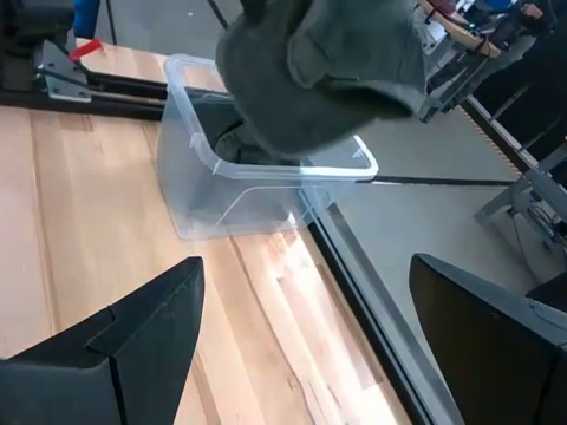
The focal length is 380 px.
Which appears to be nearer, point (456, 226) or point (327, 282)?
point (327, 282)

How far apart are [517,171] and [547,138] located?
0.555 metres

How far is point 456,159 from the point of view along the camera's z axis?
11.661 ft

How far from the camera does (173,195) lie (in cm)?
46.5

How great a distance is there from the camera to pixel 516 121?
4.545m

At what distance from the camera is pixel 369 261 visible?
2032mm

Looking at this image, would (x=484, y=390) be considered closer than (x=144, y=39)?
Yes

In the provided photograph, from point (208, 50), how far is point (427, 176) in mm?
1890

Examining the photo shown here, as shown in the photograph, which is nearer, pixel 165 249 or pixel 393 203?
pixel 165 249

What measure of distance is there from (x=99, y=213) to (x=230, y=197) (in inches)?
6.11

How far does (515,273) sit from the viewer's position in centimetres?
270.0

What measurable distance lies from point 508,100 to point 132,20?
428.3 cm

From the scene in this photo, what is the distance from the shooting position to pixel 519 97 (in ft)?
14.832

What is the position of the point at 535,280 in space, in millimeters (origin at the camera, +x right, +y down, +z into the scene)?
(1819, 490, 2768)

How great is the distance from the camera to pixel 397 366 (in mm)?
486

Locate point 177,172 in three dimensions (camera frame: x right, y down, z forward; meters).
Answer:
(-0.122, -0.046, 0.441)

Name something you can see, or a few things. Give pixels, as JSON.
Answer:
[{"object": "dark grey-green hat", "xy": [324, 59]}, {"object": "clear bin", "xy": [256, 177]}]

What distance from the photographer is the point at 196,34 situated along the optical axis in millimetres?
2703
